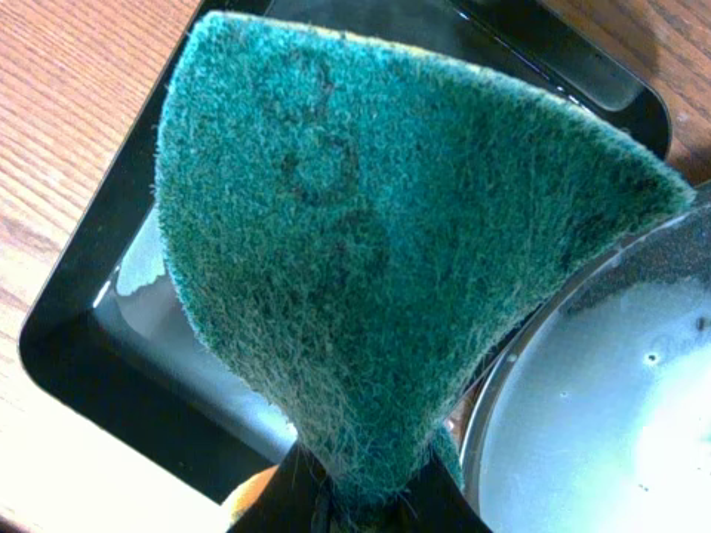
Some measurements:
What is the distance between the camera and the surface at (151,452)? roughly 243 mm
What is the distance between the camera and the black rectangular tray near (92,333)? roughly 271 mm
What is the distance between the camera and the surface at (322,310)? roughly 63 mm
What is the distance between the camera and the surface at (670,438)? roughly 250 mm
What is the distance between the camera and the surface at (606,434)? roughly 250 mm
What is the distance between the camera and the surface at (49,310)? roughly 237 mm
